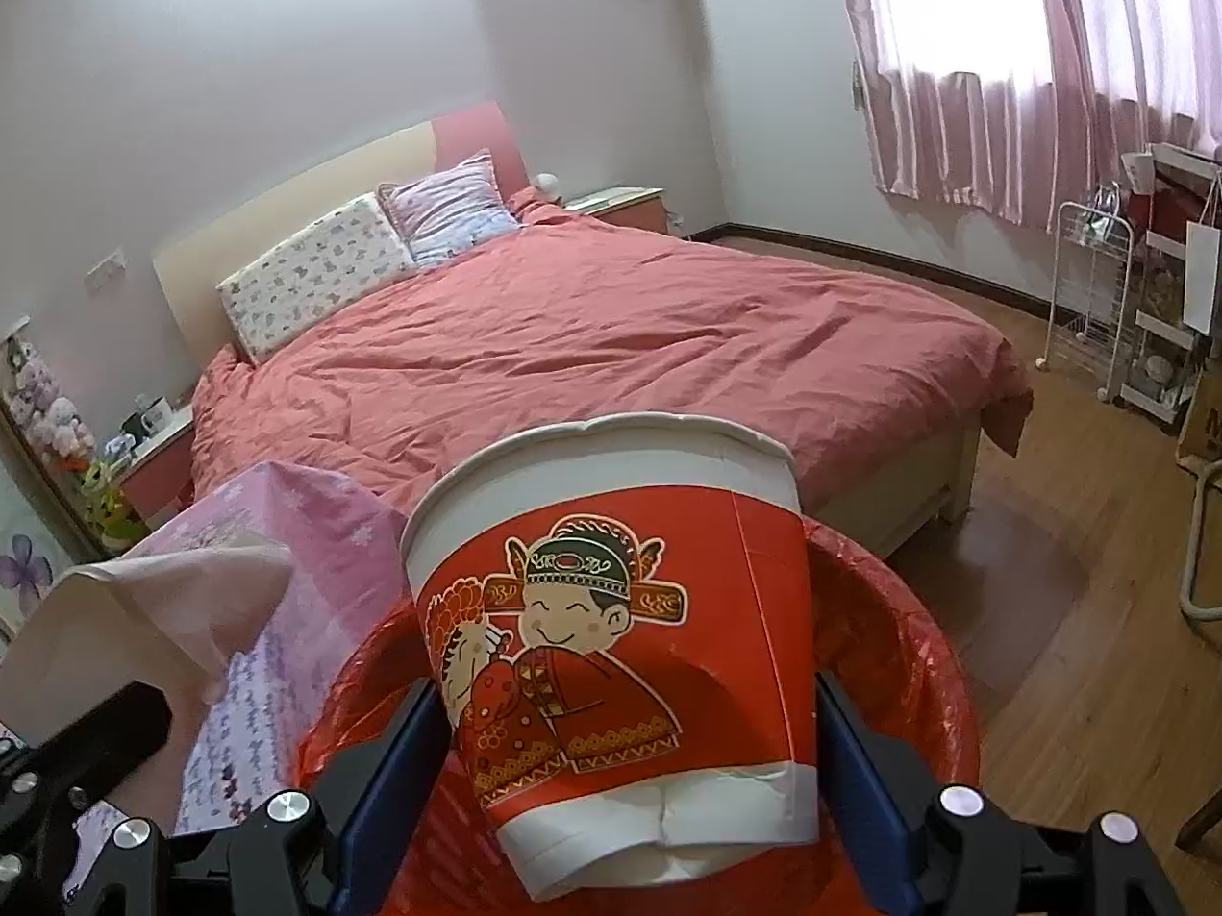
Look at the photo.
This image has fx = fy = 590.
the paper cup, width
A) 3.8in B) 2.6in
B
Estimate how far from the lens the paper cup is.
A) 3.7in B) 8.0in
A
